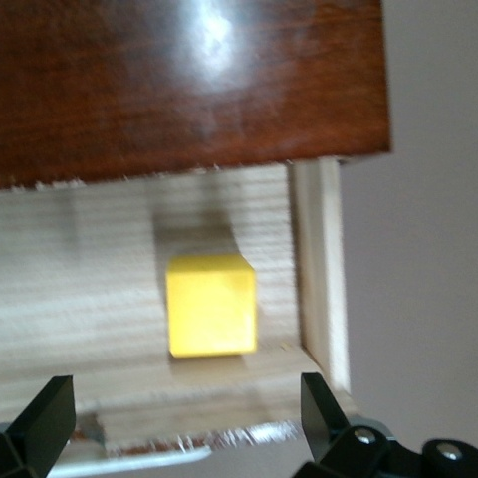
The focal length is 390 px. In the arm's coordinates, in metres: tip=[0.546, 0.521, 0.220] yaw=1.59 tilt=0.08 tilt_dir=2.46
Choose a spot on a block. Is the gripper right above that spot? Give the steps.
Block: pixel (212, 308)
Where the gripper would land: (188, 343)
Offset right in the picture ≈ 0.013 m
Offset up in the picture ≈ 0.020 m
Picture right, in the arm's axes = (cos(yaw), sin(yaw)) = (cos(1.59), sin(1.59)) = (-0.019, 1.000)
Picture up, in the arm's axes = (-sin(yaw), cos(yaw)) = (-1.000, -0.019)
Move = offset right × picture right + offset up × picture up = 0.013 × (-0.019, 1.000) + 0.020 × (-1.000, -0.019) = (-0.020, 0.013) m
Goal = tip + move = (0.546, 0.521) + (-0.020, 0.013) = (0.526, 0.534) m
Length of the move = √((-0.020)² + 0.013²) = 0.024 m
Lined up (within 0.02 m)? 0.024 ≥ 0.02, so no
